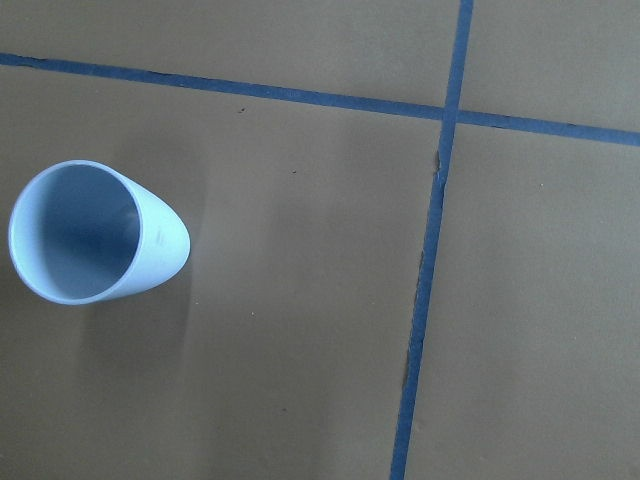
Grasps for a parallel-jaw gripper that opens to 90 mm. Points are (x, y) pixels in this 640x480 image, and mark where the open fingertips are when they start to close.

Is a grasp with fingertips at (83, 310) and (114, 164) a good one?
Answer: Yes

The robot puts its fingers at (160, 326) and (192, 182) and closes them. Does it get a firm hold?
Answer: No

